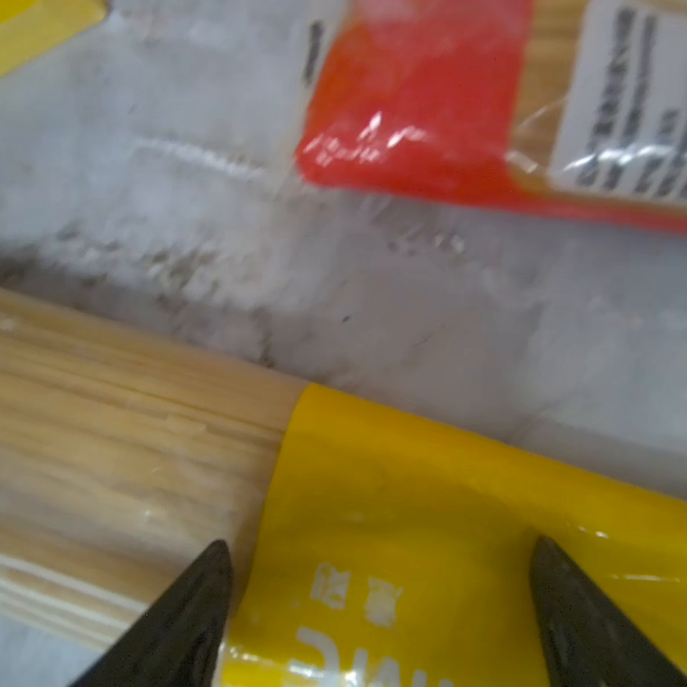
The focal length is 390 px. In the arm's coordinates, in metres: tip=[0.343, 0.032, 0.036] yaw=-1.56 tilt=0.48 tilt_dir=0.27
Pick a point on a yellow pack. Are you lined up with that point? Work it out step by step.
Yellow pack: pixel (407, 511)
Spot straight below the gripper: (376, 560)
Error right in the picture ≈ 0.008 m
Error up in the picture ≈ 0.014 m
Picture right, in the arm's axes = (cos(yaw), sin(yaw)) = (cos(-1.56), sin(-1.56)) = (0.011, -1.000)
Picture up, in the arm's axes = (-sin(yaw), cos(yaw)) = (1.000, 0.011)
Move = error right × picture right + error up × picture up = 0.008 × (0.011, -1.000) + 0.014 × (1.000, 0.011) = (0.014, -0.008) m
Goal = tip + move = (0.343, 0.032) + (0.014, -0.008) = (0.357, 0.024) m
Length of the move = √(0.014² + (-0.008)²) = 0.016 m
Lined up (within 0.02 m)? 0.016 < 0.02, so yes
